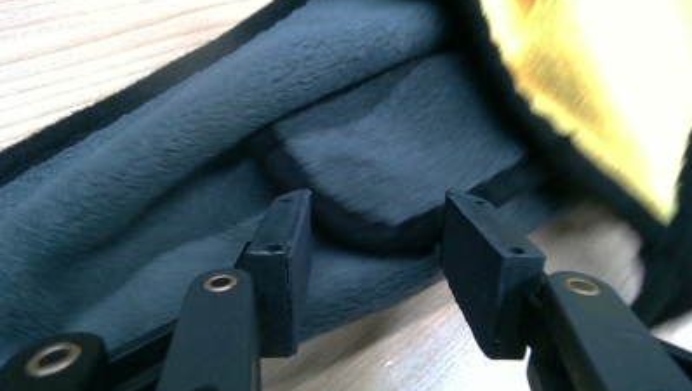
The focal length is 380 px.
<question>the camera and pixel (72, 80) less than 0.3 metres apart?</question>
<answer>Yep.</answer>
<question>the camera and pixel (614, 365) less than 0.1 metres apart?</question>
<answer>Yep.</answer>
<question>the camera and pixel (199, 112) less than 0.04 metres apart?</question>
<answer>Nope.</answer>
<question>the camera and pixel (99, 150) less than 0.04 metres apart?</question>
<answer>Nope.</answer>
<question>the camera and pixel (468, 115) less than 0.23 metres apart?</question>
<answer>Yep.</answer>
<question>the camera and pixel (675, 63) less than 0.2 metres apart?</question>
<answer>Yep.</answer>
